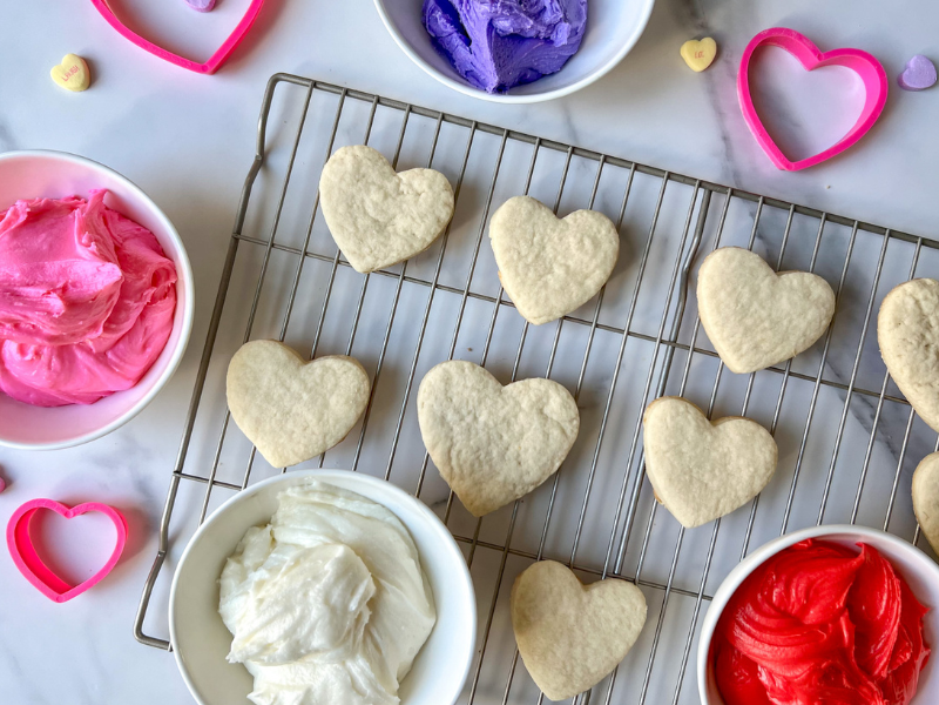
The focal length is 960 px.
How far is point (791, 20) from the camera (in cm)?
40.9
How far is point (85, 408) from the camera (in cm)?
36.5
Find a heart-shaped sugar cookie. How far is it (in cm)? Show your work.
Location: (493, 432)
Opposite edges: (418, 409), (566, 454)
Size in pixels = sqrt((566 - 418)**2 + (454 - 409)**2) = 155 px
Actual size ~ 6.2 cm
Depth = focal length * actual size / size in pixels = 960 * 6.2 / 155 = 38.4 cm
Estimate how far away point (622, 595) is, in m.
0.386
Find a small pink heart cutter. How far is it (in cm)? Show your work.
Location: (811, 64)
Opposite edges: (737, 85), (886, 95)
Size in pixels = sqrt((886 - 737)**2 + (95 - 85)**2) = 149 px
Actual size ~ 6.2 cm
Depth = focal length * actual size / size in pixels = 960 * 6.2 / 149 = 39.9 cm
